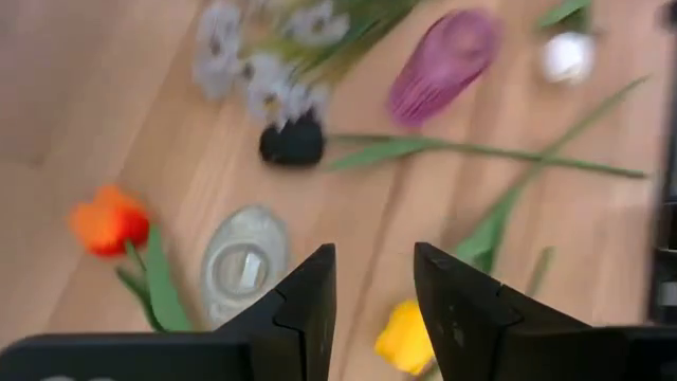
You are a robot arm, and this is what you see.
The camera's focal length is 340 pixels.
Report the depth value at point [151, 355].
35 mm
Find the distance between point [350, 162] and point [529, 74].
184 mm
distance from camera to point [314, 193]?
253 mm
